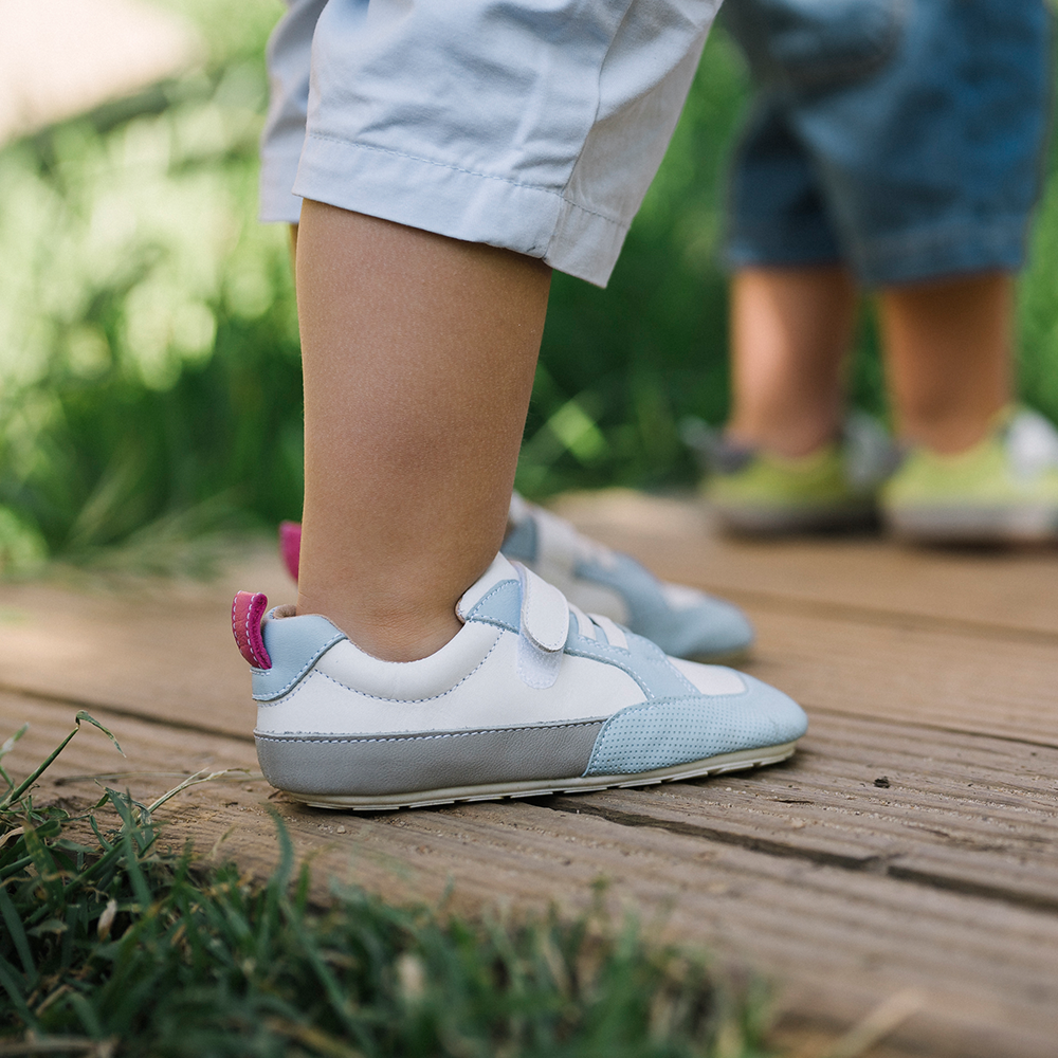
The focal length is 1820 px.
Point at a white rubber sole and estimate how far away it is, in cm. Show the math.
Location: (557, 784)
Opposite edges: (294, 797), (789, 754)
Size in pixels = √((789 - 294)² + (797 - 754)²) = 497 px
Actual size ≈ 13.5 cm
Depth = focal length × actual size / size in pixels = 1820 × 13.5 / 497 = 49.4 cm
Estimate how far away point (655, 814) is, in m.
0.48
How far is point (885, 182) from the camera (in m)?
0.80
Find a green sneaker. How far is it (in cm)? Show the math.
Location: (797, 482)
Opposite edges: (704, 489), (888, 472)
Size in pixels = √((888 - 704)² + (489 - 472)²) = 185 px
Actual size ≈ 9.1 cm
Depth = focal length × actual size / size in pixels = 1820 × 9.1 / 185 = 89.5 cm
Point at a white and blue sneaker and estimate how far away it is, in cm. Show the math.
Location: (494, 707)
Opposite edges: (253, 694), (803, 715)
Size in pixels = √((803 - 253)² + (715 - 694)²) = 550 px
Actual size ≈ 14.7 cm
Depth = focal length × actual size / size in pixels = 1820 × 14.7 / 550 = 48.6 cm
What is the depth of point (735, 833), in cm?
46.0
